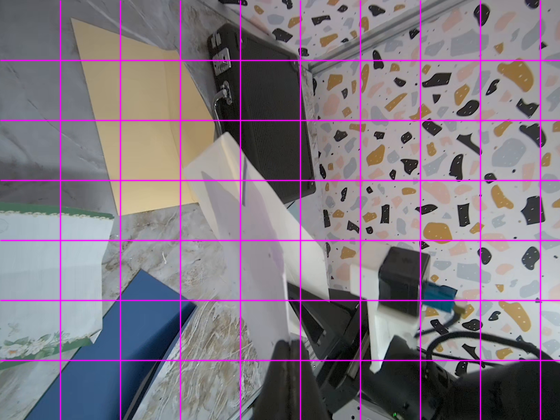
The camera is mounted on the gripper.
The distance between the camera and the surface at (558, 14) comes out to 43.0 centimeters.
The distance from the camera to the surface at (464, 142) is 53.3 centimeters.
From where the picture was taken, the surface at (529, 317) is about 49.7 centimeters away.
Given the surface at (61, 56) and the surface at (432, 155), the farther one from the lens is the surface at (432, 155).
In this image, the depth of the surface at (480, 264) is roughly 54.1 centimeters.
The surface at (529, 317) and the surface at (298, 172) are 60.8 centimeters apart.
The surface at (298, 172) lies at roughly 51.5 centimeters from the camera.
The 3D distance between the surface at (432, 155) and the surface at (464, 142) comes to 6.7 centimeters.
